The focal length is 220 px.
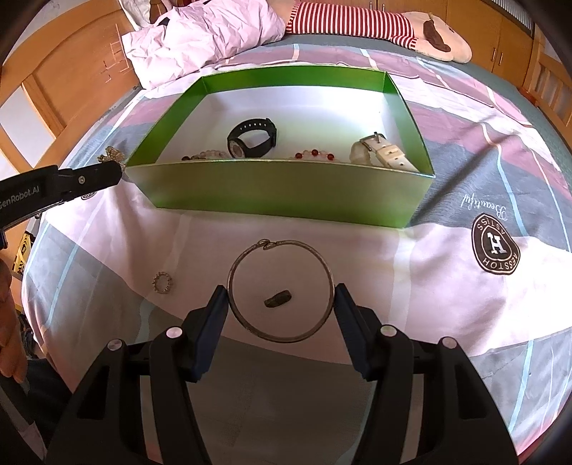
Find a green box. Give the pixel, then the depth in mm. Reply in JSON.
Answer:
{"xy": [279, 189], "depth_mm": 170}

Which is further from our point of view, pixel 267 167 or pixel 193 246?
pixel 193 246

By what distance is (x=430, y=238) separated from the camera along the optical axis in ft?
0.56

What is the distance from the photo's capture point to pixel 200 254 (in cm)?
19.6

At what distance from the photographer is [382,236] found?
0.598 ft

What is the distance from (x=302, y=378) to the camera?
0.451 feet

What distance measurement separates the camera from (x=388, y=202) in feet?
0.52

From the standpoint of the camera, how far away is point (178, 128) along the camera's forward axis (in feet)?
0.81

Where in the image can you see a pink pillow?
[207, 36]

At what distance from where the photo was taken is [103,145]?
0.36 metres

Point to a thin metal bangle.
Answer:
(281, 290)

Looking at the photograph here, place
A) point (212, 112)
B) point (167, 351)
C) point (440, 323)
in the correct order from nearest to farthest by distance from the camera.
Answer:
point (167, 351) < point (440, 323) < point (212, 112)

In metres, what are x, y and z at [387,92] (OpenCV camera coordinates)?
(0.138, -0.184, 0.221)

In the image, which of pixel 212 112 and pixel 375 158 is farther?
pixel 212 112

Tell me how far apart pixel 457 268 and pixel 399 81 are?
42.1 centimetres

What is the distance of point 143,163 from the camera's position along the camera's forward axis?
0.20 m

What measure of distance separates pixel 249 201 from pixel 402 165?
13.2 cm

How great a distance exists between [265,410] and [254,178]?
179mm

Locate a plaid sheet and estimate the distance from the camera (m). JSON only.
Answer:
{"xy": [446, 286], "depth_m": 0.152}

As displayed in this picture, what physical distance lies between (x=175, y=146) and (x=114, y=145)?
24.4 cm

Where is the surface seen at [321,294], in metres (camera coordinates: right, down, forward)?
(0.031, 0.048, 0.167)

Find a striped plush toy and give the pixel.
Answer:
(375, 25)

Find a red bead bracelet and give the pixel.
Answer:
(315,154)
